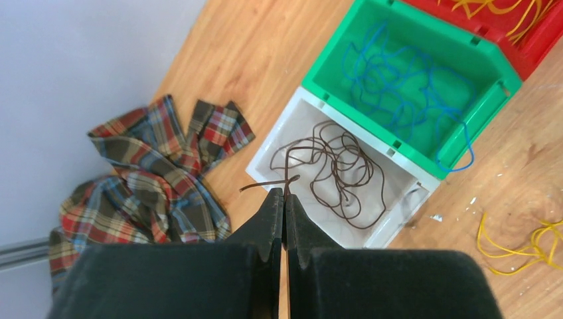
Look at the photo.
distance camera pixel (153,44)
about 46.1 cm
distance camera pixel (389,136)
about 28.0 cm
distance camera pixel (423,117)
about 33.7 cm
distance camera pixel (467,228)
about 31.9 cm
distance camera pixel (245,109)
about 44.2 cm
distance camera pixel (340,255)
about 3.4 cm
